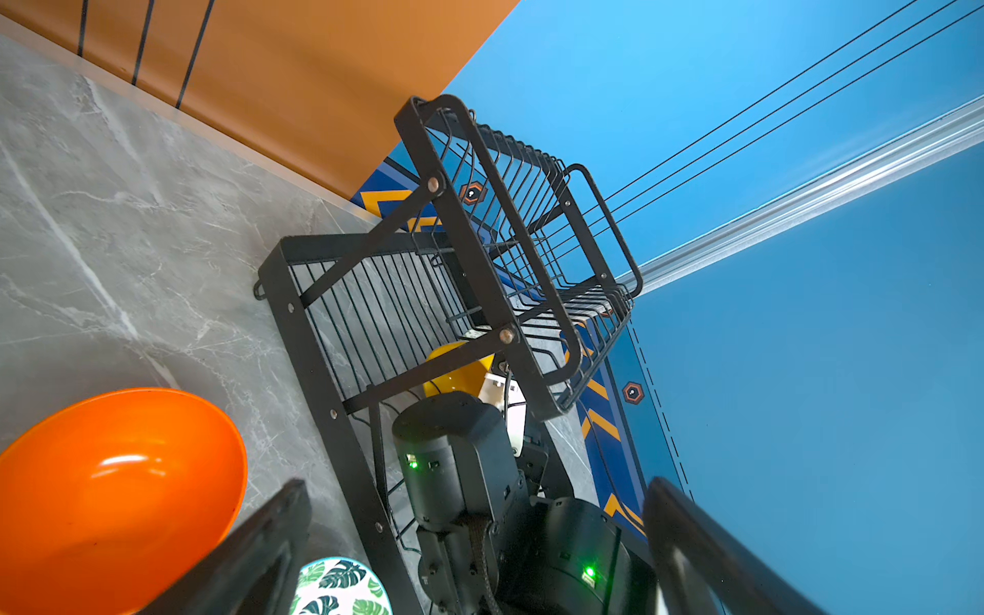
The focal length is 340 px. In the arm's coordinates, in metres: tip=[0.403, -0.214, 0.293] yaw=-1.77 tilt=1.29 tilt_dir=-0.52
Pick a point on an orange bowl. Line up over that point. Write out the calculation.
Orange bowl: at (124, 477)
Spot straight below the gripper: (184, 557)
Error right in the picture ~ -0.054 m
Error up in the picture ~ 0.037 m
Picture right, in the arm's axes = (cos(yaw), sin(yaw)) = (cos(-1.77), sin(-1.77)) = (-0.198, -0.980)
Picture up, in the arm's axes = (-sin(yaw), cos(yaw)) = (0.980, -0.198)
Move = error right * picture right + error up * picture up = -0.054 * (-0.198, -0.980) + 0.037 * (0.980, -0.198) = (0.047, 0.046) m
Goal = tip + move = (0.403, -0.214) + (0.047, 0.046) = (0.450, -0.168) m
Distance to move = sqrt(0.047**2 + 0.046**2) = 0.066 m
Lined up to begin with (within 0.02 m)? 0.066 >= 0.02, so no
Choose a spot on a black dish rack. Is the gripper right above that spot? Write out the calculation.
Black dish rack: at (381, 295)
Spot straight below the gripper: (184, 557)
Error right in the picture ~ 0.094 m
Error up in the picture ~ 0.273 m
Picture right, in the arm's axes = (cos(yaw), sin(yaw)) = (cos(-1.77), sin(-1.77)) = (-0.198, -0.980)
Picture up, in the arm's axes = (-sin(yaw), cos(yaw)) = (0.980, -0.198)
Move = error right * picture right + error up * picture up = 0.094 * (-0.198, -0.980) + 0.273 * (0.980, -0.198) = (0.249, -0.146) m
Goal = tip + move = (0.403, -0.214) + (0.249, -0.146) = (0.652, -0.360) m
Distance to move = sqrt(0.249**2 + (-0.146)**2) = 0.289 m
Lined up (within 0.02 m)? 0.289 >= 0.02, so no
